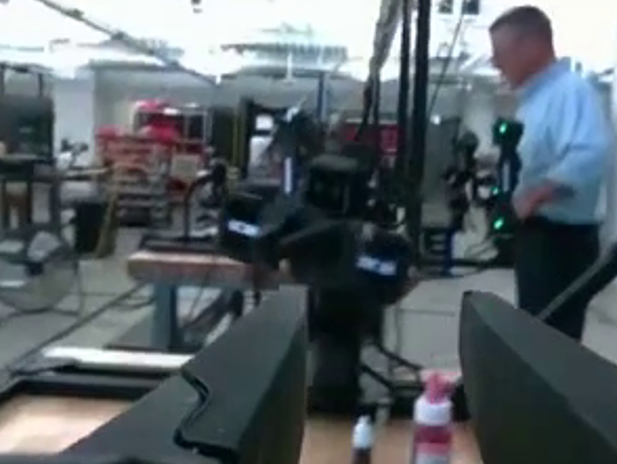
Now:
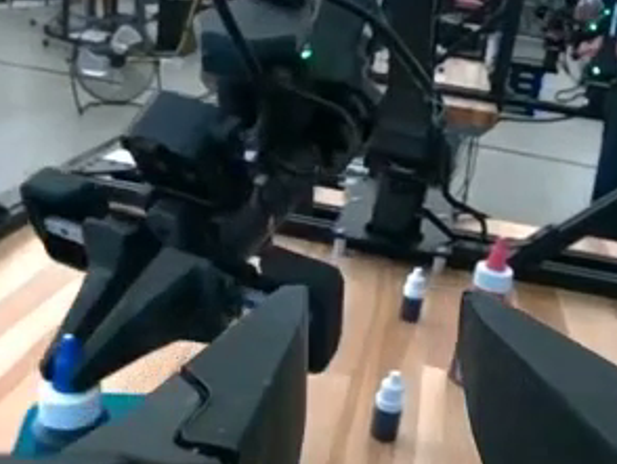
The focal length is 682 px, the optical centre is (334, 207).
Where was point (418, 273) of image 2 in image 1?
[364, 423]
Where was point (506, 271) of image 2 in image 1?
[444, 402]
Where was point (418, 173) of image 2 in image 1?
[353, 326]
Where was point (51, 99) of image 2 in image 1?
out of view
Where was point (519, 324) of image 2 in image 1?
on the gripper
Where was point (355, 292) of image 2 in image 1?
[307, 451]
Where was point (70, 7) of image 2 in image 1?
out of view
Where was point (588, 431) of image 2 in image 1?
on the gripper
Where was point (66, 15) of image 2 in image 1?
out of view
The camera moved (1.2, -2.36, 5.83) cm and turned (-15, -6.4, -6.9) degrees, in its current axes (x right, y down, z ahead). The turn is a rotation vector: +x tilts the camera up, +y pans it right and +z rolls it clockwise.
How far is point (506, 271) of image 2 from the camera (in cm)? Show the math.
In image 1: (444, 402)
Lens distortion: small
With the camera's turn undone = (444, 402) rotated by (15, 6.4, 6.9) degrees = (504, 237)
Parallax in y = 237 - 271 = -34 px
Pixels from centre = 237 - 207 = 30 px
Depth = (focal length · move down - pixels from centre · move ahead) / parallax = (682 · (-2.36) - 30 · 5.83) / (-34) = (-1609.52 - 174.9) / (-34) = -1784.42 / (-34) = 52.5 cm
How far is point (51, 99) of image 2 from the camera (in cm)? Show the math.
In image 1: out of view, so can't triangulate
Depth by eye ≈ 464.5 cm
